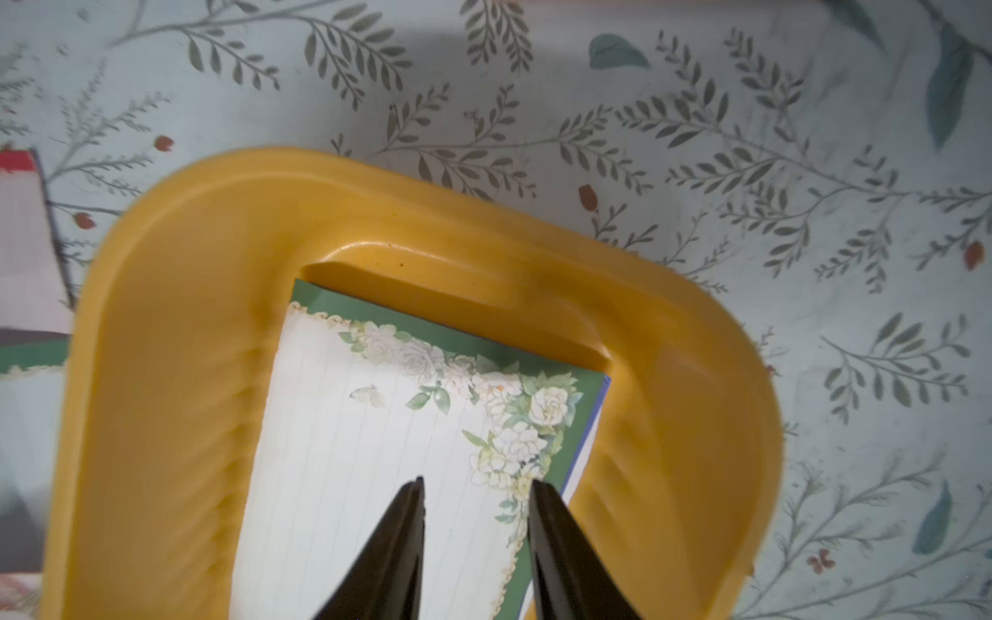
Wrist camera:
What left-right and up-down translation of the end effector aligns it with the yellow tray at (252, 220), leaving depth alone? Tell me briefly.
6.2 cm left and 6.5 cm up, roughly.
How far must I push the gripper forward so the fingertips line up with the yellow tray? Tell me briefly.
3.0 cm from the fingertips.
